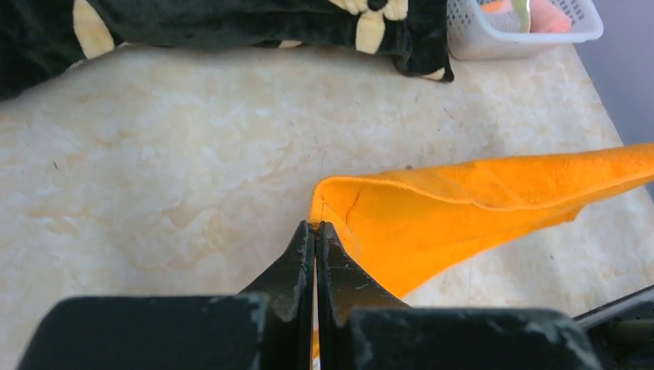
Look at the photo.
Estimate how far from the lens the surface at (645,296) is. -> 23.8 inches
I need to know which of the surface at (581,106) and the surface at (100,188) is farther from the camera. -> the surface at (581,106)
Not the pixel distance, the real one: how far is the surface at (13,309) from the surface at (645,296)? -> 32.7 inches
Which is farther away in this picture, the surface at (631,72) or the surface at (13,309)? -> the surface at (631,72)
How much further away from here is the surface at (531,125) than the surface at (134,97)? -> 8.3 inches
